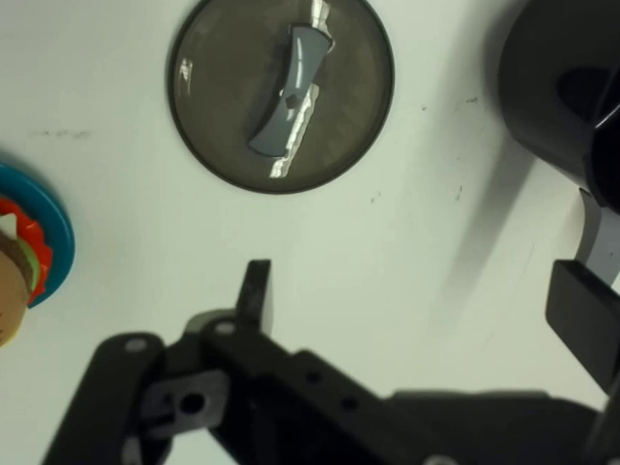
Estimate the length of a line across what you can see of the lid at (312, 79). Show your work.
Actual span ≈ 11.1 cm
Endpoints: (169, 79), (393, 79)
Span in the image = 393 - 169 = 224 px
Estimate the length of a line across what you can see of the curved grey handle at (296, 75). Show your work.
Actual span ≈ 6.6 cm
Endpoints: (266, 155), (314, 29)
Span in the image = sqrt((314 - 266)^2 + (155 - 29)^2) = 135 px
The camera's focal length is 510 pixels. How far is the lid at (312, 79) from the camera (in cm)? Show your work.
Depth = focal length * actual span / span in the image = 510 * 11.1 / 224 = 25.3 cm
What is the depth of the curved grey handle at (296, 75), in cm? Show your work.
Depth = focal length * actual span / span in the image = 510 * 6.6 / 135 = 24.9 cm
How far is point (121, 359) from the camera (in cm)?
10.4
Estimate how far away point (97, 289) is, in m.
0.289
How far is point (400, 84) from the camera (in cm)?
26.7
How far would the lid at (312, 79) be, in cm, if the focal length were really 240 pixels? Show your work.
Depth = focal length * actual span / span in the image = 240 * 11.1 / 224 = 11.9 cm
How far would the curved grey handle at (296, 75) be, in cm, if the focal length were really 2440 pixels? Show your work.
Depth = focal length * actual span / span in the image = 2440 * 6.6 / 135 = 119.3 cm
